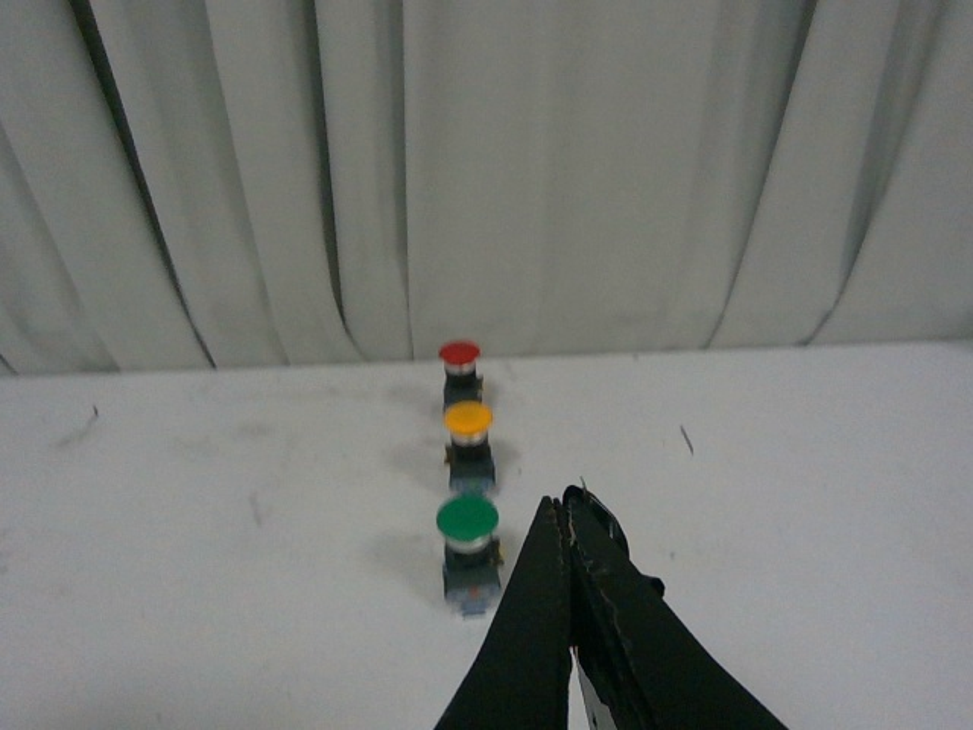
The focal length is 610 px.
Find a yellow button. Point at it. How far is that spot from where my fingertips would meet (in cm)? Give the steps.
Where the fingertips would meet: pixel (535, 508), depth ≈ 10.0 cm
Yellow button: pixel (467, 417), depth ≈ 45.7 cm
Forward = object depth - fingertip depth = 45.7 - 10.0 = 35.7 cm
Right of the fingertips ≈ -2.3 cm
Down from the fingertips ≈ 1.1 cm
Straight-line distance = √(forward² + right² + down²) = √(35.7² + (-2.3)² + 1.1²) = 35.8 cm
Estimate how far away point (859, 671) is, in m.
0.349
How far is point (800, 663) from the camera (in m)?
0.355
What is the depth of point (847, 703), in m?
0.334
